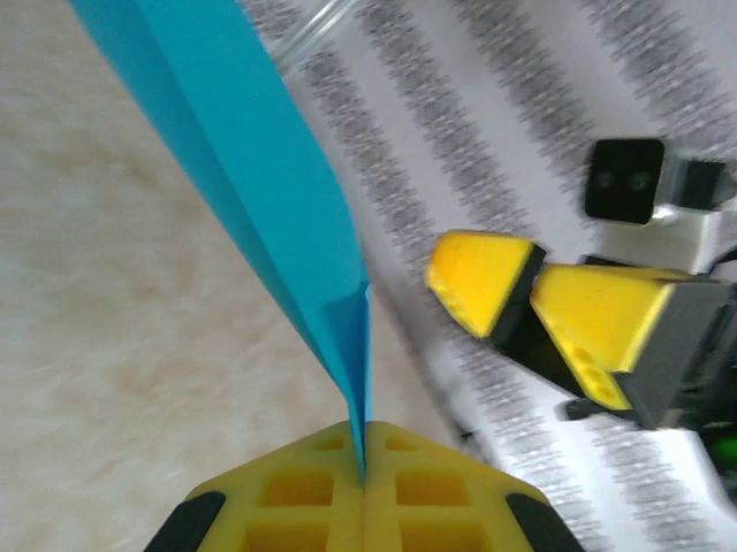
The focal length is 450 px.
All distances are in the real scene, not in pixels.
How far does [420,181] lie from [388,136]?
9.6 cm

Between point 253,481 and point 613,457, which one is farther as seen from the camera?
point 613,457

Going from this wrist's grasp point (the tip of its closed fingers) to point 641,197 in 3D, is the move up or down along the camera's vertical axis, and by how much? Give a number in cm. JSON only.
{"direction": "up", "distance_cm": 7.3}

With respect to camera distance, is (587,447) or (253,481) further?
(587,447)

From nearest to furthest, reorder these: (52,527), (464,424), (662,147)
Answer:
1. (662,147)
2. (52,527)
3. (464,424)

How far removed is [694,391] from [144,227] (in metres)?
0.421

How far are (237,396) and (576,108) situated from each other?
574 mm

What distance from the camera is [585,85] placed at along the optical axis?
2.010 ft

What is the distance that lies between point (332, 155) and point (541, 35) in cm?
37.6

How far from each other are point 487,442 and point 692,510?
0.283 m

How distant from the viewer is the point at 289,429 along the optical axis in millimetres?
444

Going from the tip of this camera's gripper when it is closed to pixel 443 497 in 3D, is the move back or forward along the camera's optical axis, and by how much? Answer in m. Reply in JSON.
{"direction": "back", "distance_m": 0.021}

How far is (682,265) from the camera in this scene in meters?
0.208

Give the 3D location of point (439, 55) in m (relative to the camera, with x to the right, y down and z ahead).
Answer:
(0.122, -0.349, 0.700)

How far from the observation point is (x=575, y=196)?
2.090 ft

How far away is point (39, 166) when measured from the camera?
1.187 ft

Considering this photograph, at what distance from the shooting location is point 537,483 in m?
0.716

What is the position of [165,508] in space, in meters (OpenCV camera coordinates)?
(-0.138, 0.162, 0.317)

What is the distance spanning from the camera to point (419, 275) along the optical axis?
762mm

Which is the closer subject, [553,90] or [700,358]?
[700,358]

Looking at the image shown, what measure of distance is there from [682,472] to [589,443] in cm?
11.8

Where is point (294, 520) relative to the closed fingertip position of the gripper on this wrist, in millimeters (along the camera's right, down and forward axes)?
(-10, -3, -35)

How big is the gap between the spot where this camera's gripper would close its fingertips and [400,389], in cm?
56.5

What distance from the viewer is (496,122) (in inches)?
26.53

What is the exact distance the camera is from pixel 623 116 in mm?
595

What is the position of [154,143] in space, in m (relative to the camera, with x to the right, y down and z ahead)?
(-0.220, -0.146, 0.481)

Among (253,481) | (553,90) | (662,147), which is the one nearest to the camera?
(253,481)
